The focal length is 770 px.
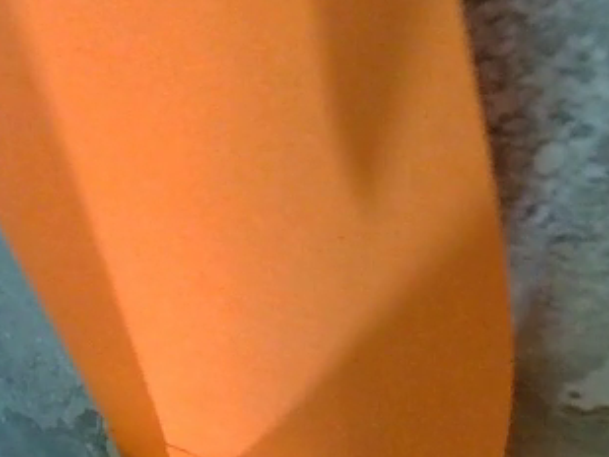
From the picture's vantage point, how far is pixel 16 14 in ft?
0.375

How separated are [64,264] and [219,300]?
0.150 feet

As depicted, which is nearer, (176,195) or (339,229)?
(339,229)

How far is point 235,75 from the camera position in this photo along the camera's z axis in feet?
0.275

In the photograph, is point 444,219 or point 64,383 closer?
point 444,219

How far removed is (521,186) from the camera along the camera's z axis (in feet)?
0.224

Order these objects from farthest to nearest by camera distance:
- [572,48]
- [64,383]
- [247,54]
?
[64,383], [247,54], [572,48]

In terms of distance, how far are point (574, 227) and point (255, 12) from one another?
37 mm

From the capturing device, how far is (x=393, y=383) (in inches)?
3.23

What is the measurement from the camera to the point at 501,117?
0.222 ft

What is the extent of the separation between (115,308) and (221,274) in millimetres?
35

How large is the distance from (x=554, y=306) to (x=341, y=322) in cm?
2.5

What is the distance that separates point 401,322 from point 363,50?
0.089ft

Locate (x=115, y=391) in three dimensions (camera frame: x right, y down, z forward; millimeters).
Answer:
(-35, 30, 141)

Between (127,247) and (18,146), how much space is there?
0.103ft

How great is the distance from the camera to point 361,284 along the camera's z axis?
81 millimetres

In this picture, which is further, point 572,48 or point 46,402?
point 46,402

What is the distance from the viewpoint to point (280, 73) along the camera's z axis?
0.259ft

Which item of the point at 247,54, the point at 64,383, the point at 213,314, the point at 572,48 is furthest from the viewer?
the point at 64,383

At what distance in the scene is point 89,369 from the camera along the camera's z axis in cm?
14.7

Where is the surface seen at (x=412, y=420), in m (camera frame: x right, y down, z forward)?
(0.012, 0.021, 0.082)

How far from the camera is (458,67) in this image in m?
0.067

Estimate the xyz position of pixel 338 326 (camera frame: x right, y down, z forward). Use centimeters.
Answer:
(0.4, 1.1, 8.6)
